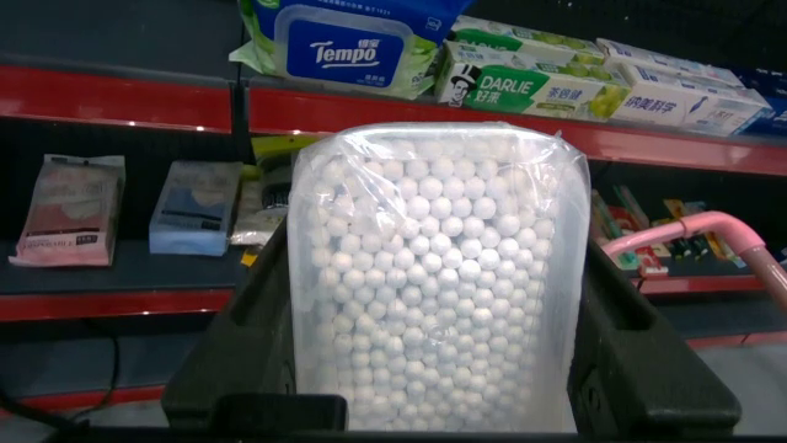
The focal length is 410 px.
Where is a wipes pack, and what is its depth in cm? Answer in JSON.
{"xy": [189, 222], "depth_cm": 69.6}
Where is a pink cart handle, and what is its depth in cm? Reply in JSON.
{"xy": [708, 222], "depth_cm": 51.6}
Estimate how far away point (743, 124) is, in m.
0.54
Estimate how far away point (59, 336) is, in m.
0.91
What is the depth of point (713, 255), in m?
1.02
